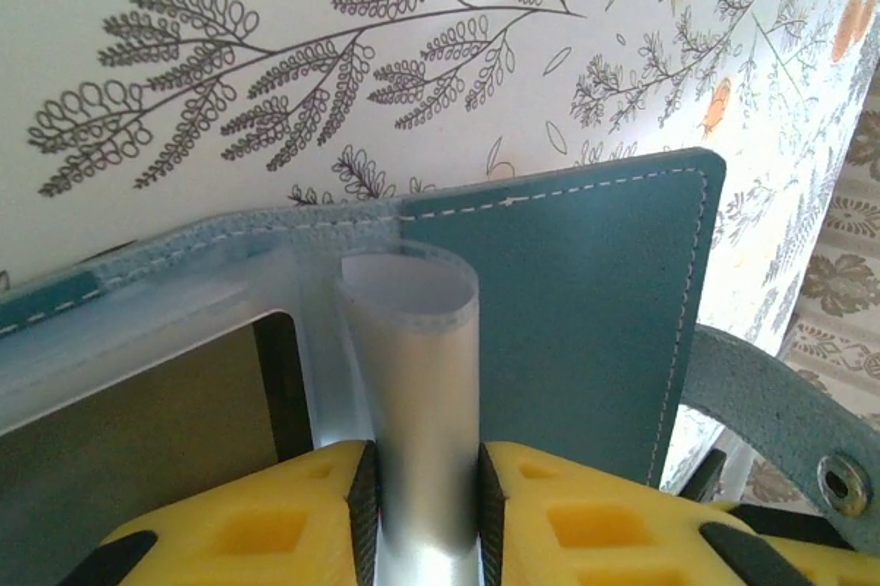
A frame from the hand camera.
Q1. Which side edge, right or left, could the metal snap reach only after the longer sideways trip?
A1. Left.

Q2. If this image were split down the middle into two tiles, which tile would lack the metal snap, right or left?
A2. Left.

